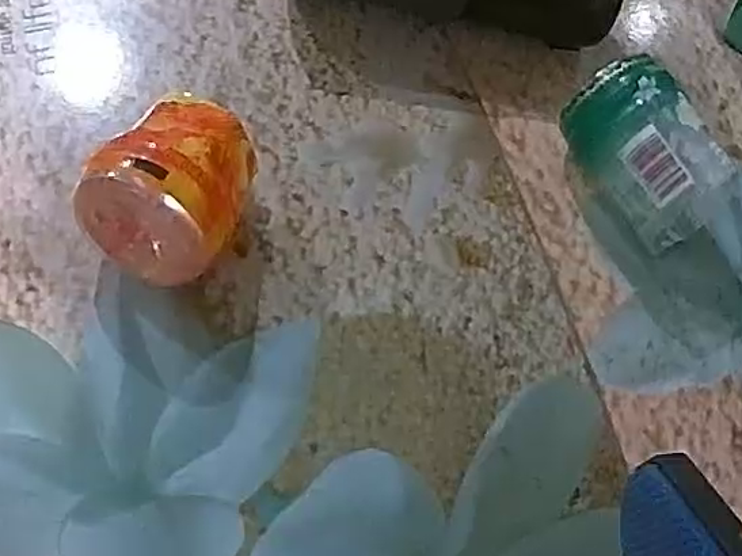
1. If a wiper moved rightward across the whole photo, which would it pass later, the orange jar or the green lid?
the green lid
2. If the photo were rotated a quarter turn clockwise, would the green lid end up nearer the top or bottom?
bottom
